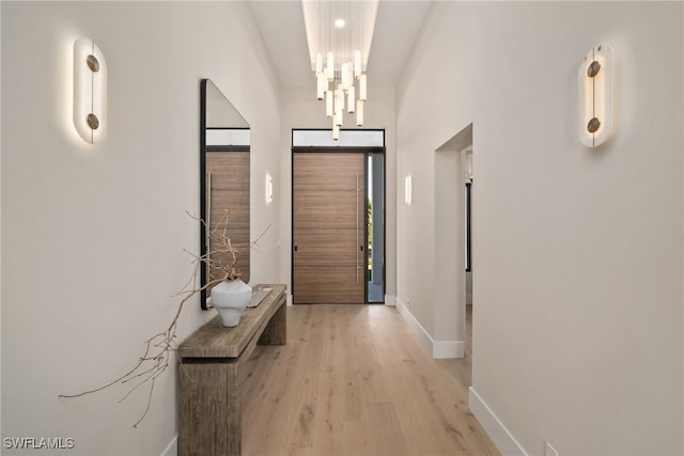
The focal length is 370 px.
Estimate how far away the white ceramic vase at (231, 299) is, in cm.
220.7
